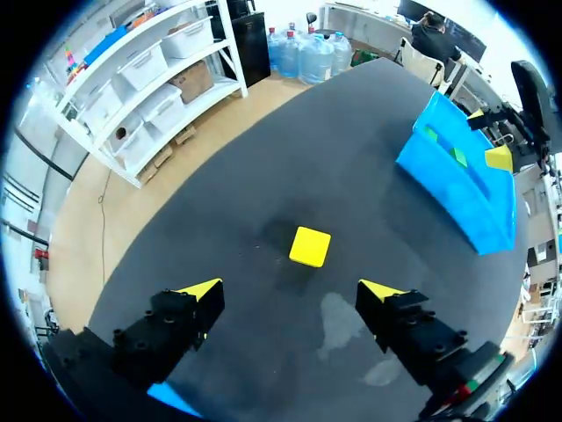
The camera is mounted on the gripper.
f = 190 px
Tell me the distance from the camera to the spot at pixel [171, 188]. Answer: Somewhere near 1034 millimetres.
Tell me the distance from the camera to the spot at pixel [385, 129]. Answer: Somewhere near 242 millimetres.
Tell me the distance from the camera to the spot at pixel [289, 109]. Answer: Somewhere near 255 millimetres.
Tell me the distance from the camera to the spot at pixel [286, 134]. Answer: Somewhere near 237 millimetres.
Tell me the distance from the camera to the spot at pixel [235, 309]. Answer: Somewhere near 170 millimetres.
